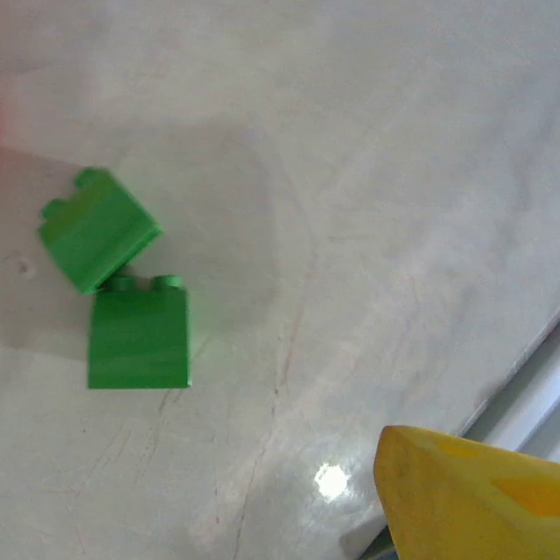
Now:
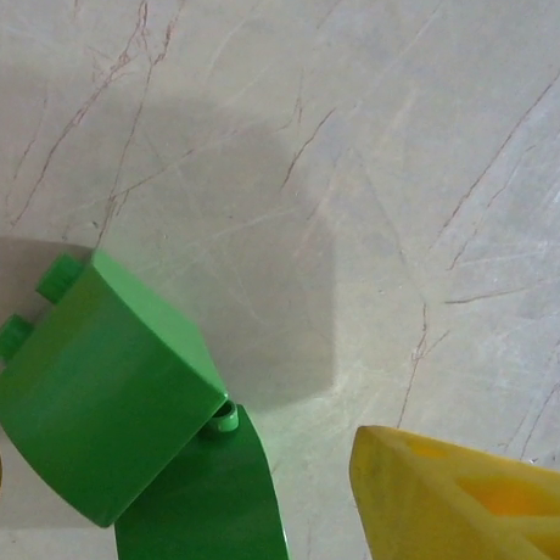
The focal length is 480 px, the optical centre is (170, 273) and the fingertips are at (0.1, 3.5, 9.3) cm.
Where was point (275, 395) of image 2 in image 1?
[210, 285]
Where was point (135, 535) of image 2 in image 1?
[100, 317]
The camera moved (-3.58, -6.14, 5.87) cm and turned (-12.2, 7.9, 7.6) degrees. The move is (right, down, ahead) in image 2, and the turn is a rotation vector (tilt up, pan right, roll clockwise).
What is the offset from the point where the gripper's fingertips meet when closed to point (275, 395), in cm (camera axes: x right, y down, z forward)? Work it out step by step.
Match in image 1: (210, 285)
Lens distortion: small
Without the rotation = (210, 285) rotated by (12.2, -7.9, -7.6) degrees = (138, 181)
Shift in y = 181 - 395 = -214 px
Pixels from centre = 181 - 273 = -92 px
Depth = (focal length · move down - pixels from centre · move ahead) / shift = (480 · (-6.14) - (-92) · 5.87) / (-214) = (-2947.2 - (-540.04)) / (-214) = -2407.16 / (-214) = 11.2 cm
Right of the camera = (x - centre x) · depth / focal length = (275 - 170) · 11.2 / 480 = 2.5 cm
Down from the camera = (y - centre y) · depth / focal length = (395 - 273) · 11.2 / 480 = 2.8 cm
From the fingertips = (right, down, depth) - fingertips = (2.5, 2.8, 11.2) - (0.1, 3.5, 9.3) = (2.4, -0.7, 1.9) cm
Would closing now pinch that exact spot? no
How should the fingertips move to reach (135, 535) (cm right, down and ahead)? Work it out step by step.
Match in image 1: (100, 317)
Lens distortion: small
Without the rotation = (100, 317) rotated by (12.2, -7.9, -7.6) degrees = (30, 228)
Shift in y = 228 - 535 = -307 px
Pixels from centre = 228 - 273 = -45 px
Depth = (focal length · move down - pixels from centre · move ahead) / shift = (480 · (-6.14) - (-45) · 5.87) / (-307) = (-2947.2 - (-264.15)) / (-307) = -2683.05 / (-307) = 8.7 cm
Right of the camera = (x - centre x) · depth / focal length = (135 - 170) · 8.7 / 480 = -0.6 cm
Down from the camera = (y - centre y) · depth / focal length = (535 - 273) · 8.7 / 480 = 4.7 cm
From the fingertips = (right, down, depth) - fingertips = (-0.6, 4.7, 8.7) - (0.1, 3.5, 9.3) = (-0.7, 1.2, -0.6) cm
Would closing now pinch that exact spot? yes
